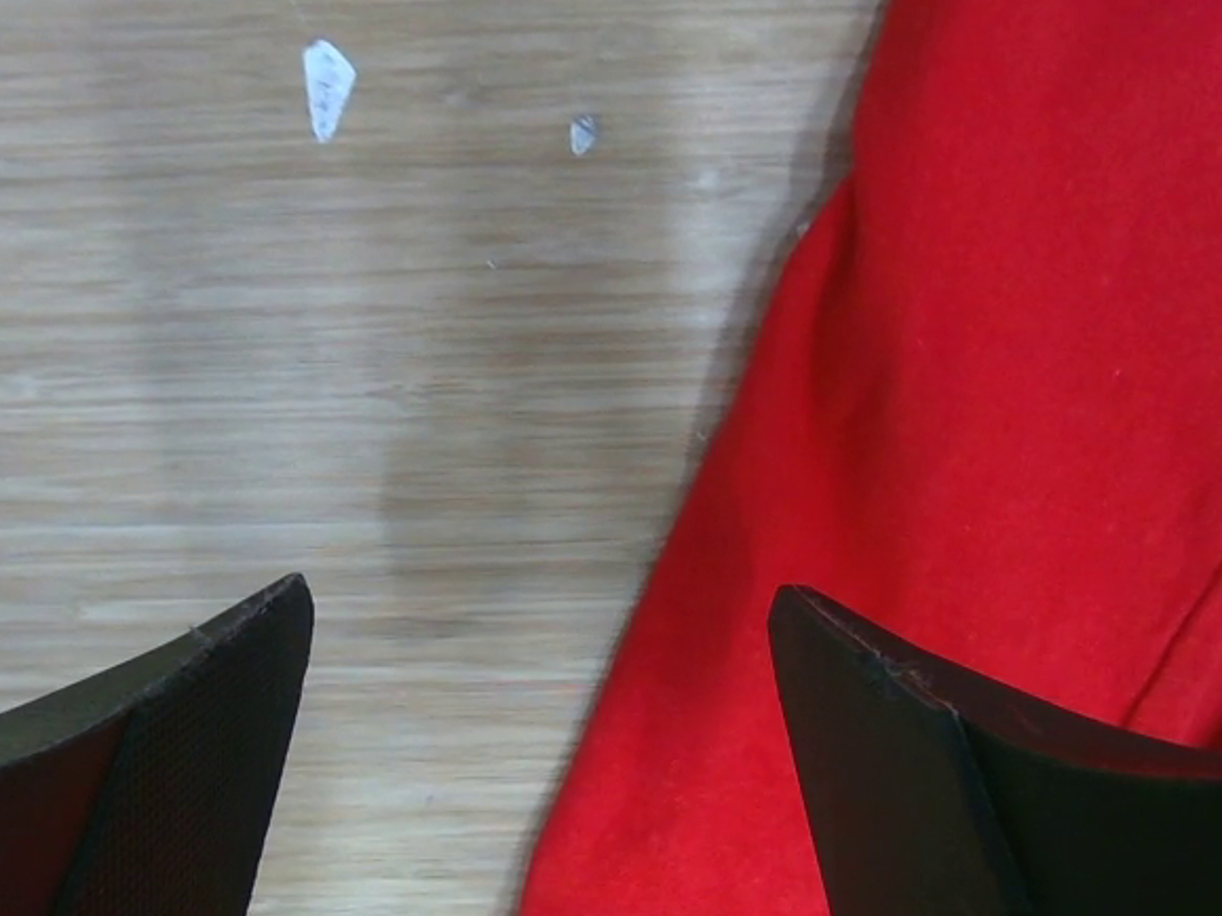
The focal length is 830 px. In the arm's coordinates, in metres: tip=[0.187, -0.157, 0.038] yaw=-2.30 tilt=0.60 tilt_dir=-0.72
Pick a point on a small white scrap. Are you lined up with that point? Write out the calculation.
Small white scrap: at (332, 77)
Where the gripper would land if it went straight down: (548, 551)
Error right in the image ≈ -0.039 m
Error up in the image ≈ 0.091 m
Image right, in the arm's axes = (cos(yaw), sin(yaw)) = (cos(-2.30), sin(-2.30)) = (-0.666, -0.746)
Image up, in the arm's axes = (-sin(yaw), cos(yaw)) = (0.746, -0.666)
Move = error right · image right + error up · image up = -0.039 · (-0.666, -0.746) + 0.091 · (0.746, -0.666) = (0.094, -0.032) m
Target = tip + move = (0.187, -0.157) + (0.094, -0.032) = (0.281, -0.189) m
Distance to move = √(0.094² + (-0.032)²) = 0.099 m
Lined up (within 0.02 m)? 0.099 ≥ 0.02, so no
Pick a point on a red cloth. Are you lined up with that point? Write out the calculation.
Red cloth: at (978, 440)
Where the gripper would land if it went straight down: (548, 551)
Error right in the image ≈ 0.086 m
Error up in the image ≈ 0.026 m
Image right, in the arm's axes = (cos(yaw), sin(yaw)) = (cos(-2.30), sin(-2.30)) = (-0.666, -0.746)
Image up, in the arm's axes = (-sin(yaw), cos(yaw)) = (0.746, -0.666)
Move = error right · image right + error up · image up = 0.086 · (-0.666, -0.746) + 0.026 · (0.746, -0.666) = (-0.038, -0.081) m
Target = tip + move = (0.187, -0.157) + (-0.038, -0.081) = (0.149, -0.238) m
Distance to move = √((-0.038)² + (-0.081)²) = 0.089 m
Lined up (within 0.02 m)? 0.089 ≥ 0.02, so no
